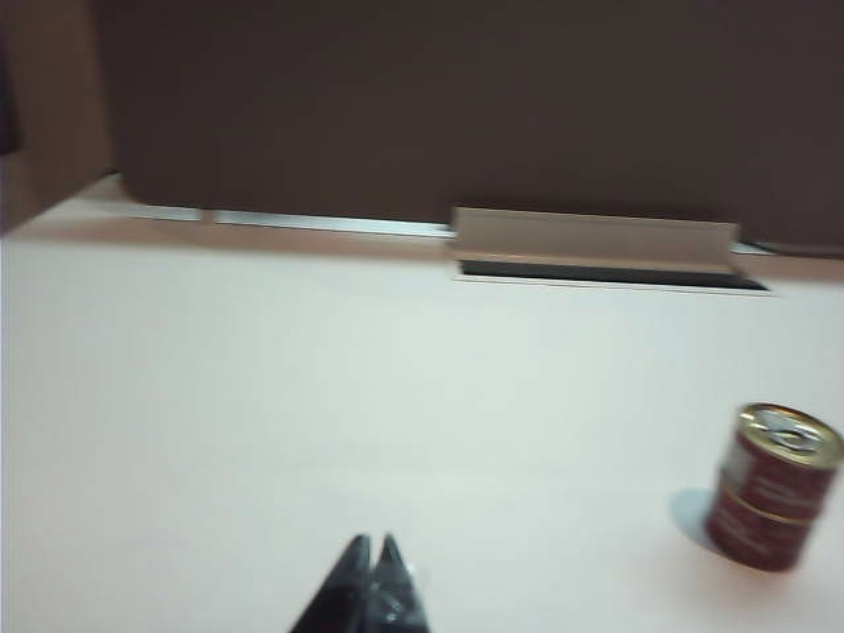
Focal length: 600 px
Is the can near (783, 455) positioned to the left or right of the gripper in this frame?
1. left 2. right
2.
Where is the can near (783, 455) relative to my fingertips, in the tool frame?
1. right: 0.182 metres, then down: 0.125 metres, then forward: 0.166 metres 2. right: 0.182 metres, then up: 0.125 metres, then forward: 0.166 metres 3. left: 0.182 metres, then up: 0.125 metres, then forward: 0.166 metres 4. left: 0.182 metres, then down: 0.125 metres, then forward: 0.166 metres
1.
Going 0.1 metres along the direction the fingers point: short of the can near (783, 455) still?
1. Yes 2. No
1.
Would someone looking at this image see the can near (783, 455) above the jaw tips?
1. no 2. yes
2.
